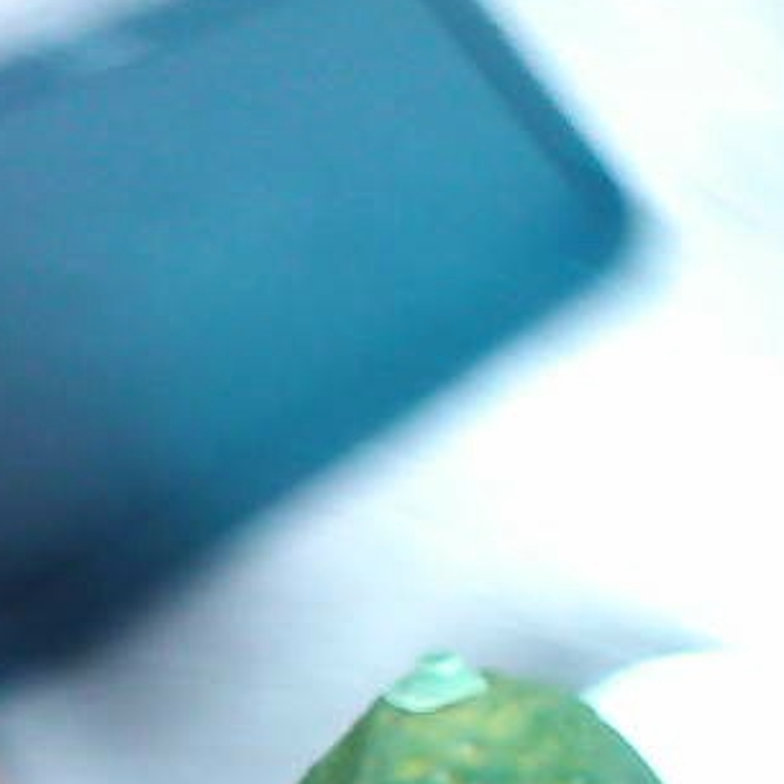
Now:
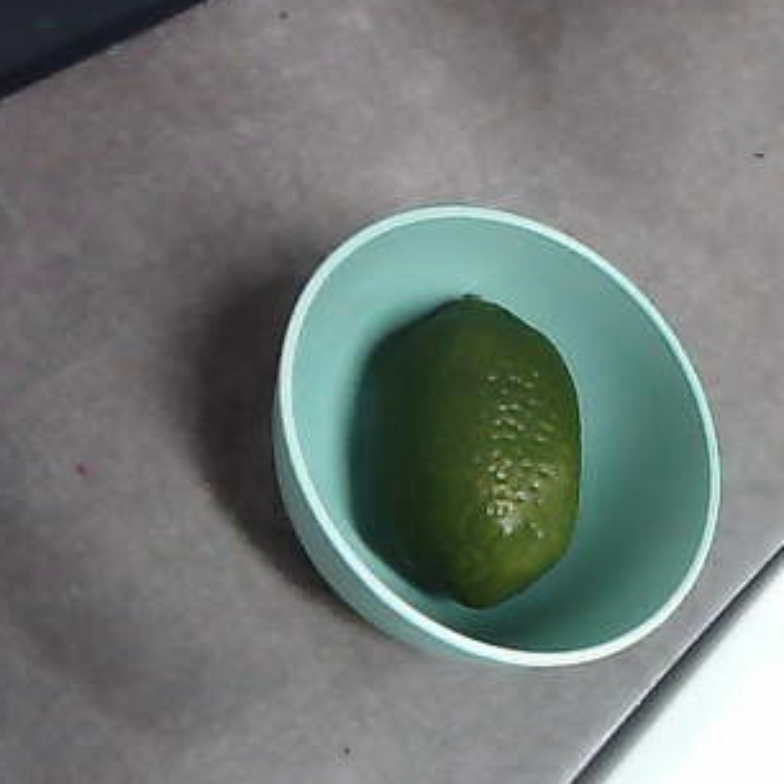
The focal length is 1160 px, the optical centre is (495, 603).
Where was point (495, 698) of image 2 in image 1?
out of view
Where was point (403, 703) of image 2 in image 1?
out of view
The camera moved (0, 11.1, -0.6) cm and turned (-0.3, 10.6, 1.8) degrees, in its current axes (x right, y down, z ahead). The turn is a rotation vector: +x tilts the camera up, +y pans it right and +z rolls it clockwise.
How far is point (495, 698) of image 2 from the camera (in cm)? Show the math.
Same point in image 1: out of view, so can't triangulate
Depth ≈ 32.7 cm
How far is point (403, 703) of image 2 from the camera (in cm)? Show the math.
Same point in image 1: out of view, so can't triangulate
Depth ≈ 31.4 cm
